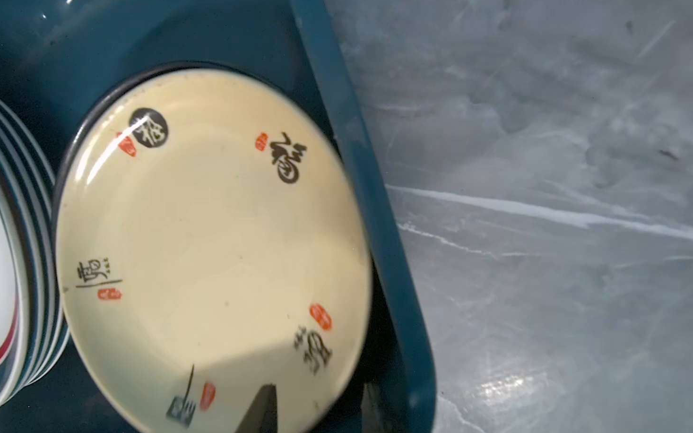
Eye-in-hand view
Please tell me the depth of the cream plate seen at (210, 250) as seen from the camera. No need to be exact. Don't use digits. Five inches
dist the spot at (443, 329) to the spot at (147, 211)? No need to be exact. Don't use digits. Six inches
how far the cream plate seen at (210, 250) from the spot at (564, 43)
No need to be exact. Don't use digits. Seven inches
Work out how far the spot at (298, 209) is from the camera's viewpoint. No need to be exact. Don't use digits. Five inches
Tell me the distance from the viewpoint to the spot at (564, 43). No need to be exact. Don't use digits. Five inches
Give the depth of the spot at (191, 23) relative to the camera. No need to be exact. Don't use digits. Six inches
